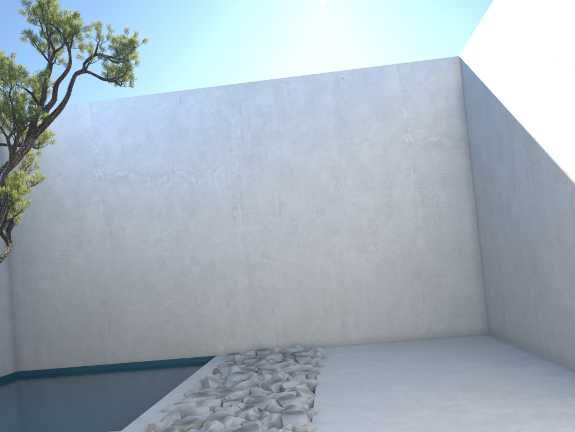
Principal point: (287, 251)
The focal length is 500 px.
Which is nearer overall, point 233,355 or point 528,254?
point 528,254

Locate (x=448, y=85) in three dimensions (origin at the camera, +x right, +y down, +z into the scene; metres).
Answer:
(1.60, -1.65, 4.93)

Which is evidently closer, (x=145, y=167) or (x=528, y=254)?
(x=528, y=254)

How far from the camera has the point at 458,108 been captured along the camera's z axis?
492 cm

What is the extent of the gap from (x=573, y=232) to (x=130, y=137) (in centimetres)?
416

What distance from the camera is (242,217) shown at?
200 inches

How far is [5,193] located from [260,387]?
6.54ft

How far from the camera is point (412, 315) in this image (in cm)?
490

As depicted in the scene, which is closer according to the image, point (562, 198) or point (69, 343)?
point (562, 198)

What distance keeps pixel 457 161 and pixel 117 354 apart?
3959mm

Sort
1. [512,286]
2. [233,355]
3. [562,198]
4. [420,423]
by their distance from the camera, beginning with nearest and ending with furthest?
[420,423] < [562,198] < [512,286] < [233,355]

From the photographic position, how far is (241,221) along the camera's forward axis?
16.6 ft

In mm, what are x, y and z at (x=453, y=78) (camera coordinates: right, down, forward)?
(1649, -1722, 4934)

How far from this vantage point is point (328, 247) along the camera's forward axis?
196 inches

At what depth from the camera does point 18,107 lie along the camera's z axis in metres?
2.48

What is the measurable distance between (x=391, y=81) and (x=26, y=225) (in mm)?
4081

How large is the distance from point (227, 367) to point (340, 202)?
1.97 meters

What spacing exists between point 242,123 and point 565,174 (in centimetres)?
311

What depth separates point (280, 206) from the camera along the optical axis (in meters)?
5.04

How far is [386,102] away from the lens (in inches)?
196

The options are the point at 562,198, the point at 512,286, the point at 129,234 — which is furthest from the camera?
the point at 129,234

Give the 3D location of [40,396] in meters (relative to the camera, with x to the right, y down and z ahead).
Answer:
(-2.03, 1.18, 4.09)

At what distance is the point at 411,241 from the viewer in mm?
4921
